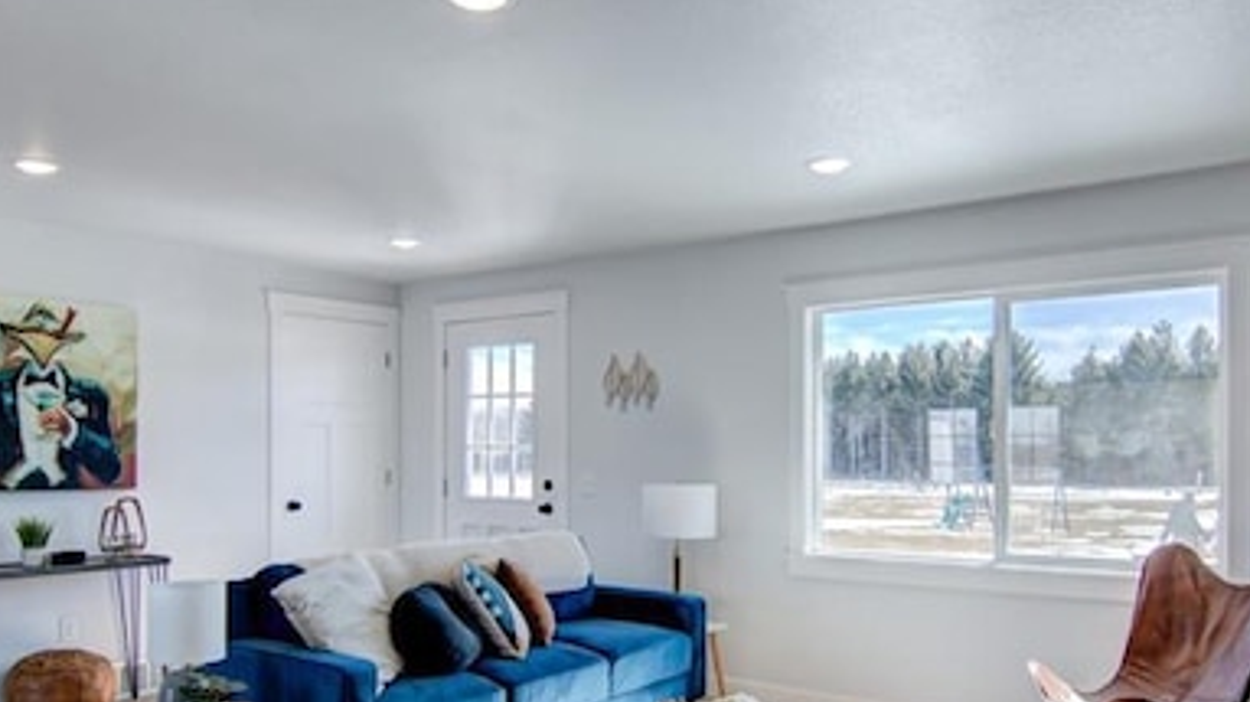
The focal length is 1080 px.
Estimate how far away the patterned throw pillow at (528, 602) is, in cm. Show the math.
Opposite edges: (505, 558), (550, 644)
Actual size ~ 39.0 cm
Size in pixels = sqrt((550 - 505)**2 + (644 - 558)**2) = 97 px
Depth = focal length * actual size / size in pixels = 1080 * 39.0 / 97 = 434.2 cm
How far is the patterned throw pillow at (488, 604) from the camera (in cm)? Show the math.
Opposite edges: (463, 561), (526, 656)
Actual size ~ 42.9 cm
Size in pixels = sqrt((526 - 463)**2 + (656 - 561)**2) = 114 px
Depth = focal length * actual size / size in pixels = 1080 * 42.9 / 114 = 406.4 cm
